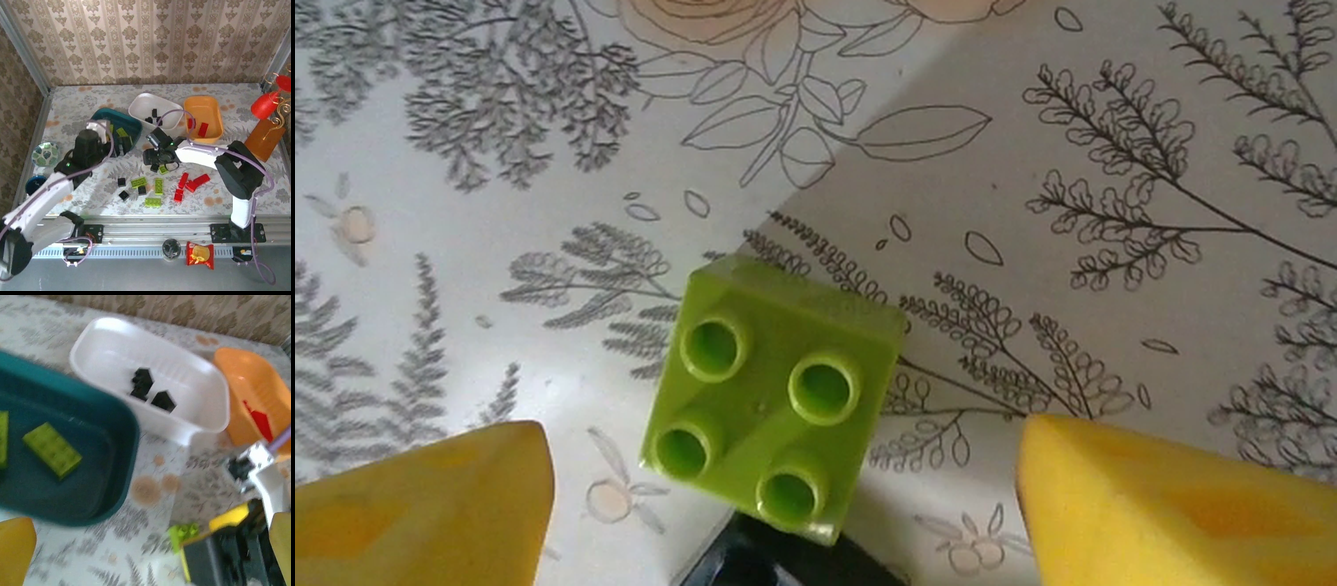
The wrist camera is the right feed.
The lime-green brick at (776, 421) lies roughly 5 mm from the fingertips.
